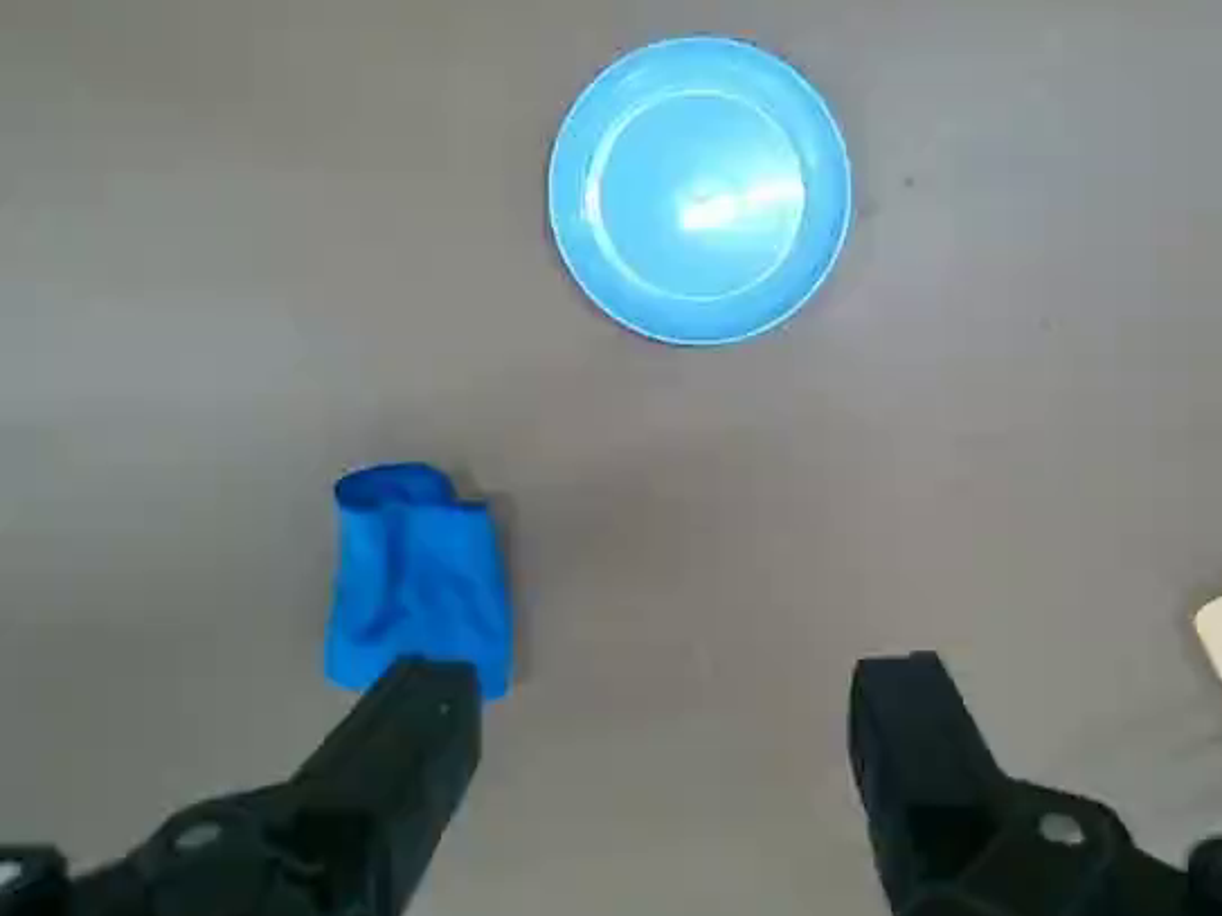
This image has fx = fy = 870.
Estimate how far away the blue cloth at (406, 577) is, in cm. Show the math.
Actual span: about 11.2 cm
Opposite edges: (339, 573), (505, 585)
Span in the image = sqrt((505 - 339)^2 + (585 - 573)^2) = 166 px
Depth = focal length * actual span / span in the image = 870 * 11.2 / 166 = 58.7 cm
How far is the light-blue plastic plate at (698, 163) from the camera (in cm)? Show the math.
Actual span: about 19.6 cm
Opposite edges: (699, 39), (699, 343)
Span in the image = 343 - 39 = 304 px
Depth = focal length * actual span / span in the image = 870 * 19.6 / 304 = 56.1 cm
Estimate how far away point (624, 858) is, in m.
0.66
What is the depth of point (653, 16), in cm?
57.4
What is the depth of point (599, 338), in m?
0.60
